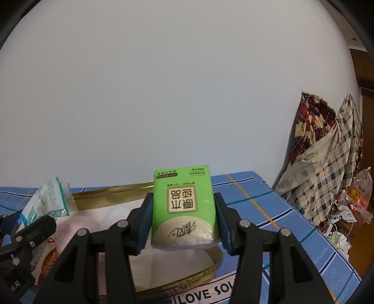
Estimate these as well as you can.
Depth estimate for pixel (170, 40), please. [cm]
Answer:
22.4
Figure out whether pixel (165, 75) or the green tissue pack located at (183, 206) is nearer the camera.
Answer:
green tissue pack located at (183, 206)
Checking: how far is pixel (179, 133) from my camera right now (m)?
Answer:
0.319
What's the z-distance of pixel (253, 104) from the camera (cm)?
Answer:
33.3
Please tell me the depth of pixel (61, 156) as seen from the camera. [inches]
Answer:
10.0
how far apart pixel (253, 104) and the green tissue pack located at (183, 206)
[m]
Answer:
0.349
